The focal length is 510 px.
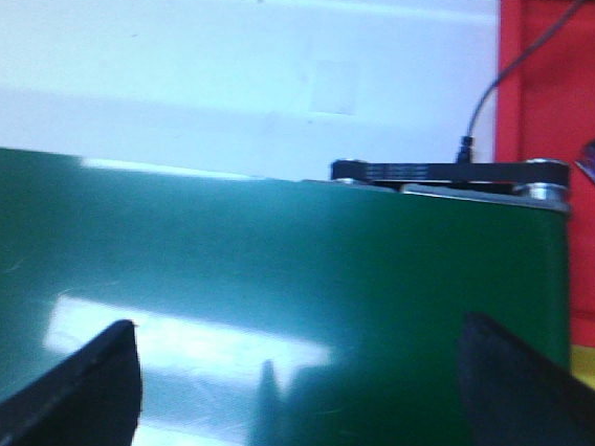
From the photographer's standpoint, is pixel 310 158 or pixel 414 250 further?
pixel 310 158

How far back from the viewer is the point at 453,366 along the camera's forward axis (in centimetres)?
22.9

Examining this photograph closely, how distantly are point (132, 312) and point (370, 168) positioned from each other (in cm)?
14.3

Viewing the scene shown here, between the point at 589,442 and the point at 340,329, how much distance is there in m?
0.172

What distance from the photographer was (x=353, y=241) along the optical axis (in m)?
0.249

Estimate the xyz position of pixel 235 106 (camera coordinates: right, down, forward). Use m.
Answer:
(-0.043, -0.080, 0.354)

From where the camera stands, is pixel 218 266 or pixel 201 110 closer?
pixel 218 266

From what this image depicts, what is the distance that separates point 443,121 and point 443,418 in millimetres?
192

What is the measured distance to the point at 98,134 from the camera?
354 mm

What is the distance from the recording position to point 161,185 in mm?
263

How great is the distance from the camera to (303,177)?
1.094 feet

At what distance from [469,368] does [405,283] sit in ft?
0.441

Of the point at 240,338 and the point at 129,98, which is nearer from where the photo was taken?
the point at 240,338

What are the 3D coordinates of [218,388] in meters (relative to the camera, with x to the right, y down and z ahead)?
(-0.035, 0.074, 0.233)

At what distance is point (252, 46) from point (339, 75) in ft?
0.221

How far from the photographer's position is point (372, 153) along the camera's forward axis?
13.21 inches

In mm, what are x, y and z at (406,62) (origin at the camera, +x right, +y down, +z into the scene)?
(75, -111, 356)

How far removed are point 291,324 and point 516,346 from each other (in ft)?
0.497

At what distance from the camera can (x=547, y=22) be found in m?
0.356

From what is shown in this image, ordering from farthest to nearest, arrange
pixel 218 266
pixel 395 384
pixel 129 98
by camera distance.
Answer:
pixel 129 98 → pixel 218 266 → pixel 395 384

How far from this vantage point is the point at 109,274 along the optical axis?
9.92 inches

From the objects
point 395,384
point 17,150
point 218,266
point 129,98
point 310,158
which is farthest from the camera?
point 129,98

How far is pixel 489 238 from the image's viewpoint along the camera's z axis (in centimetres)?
24.4
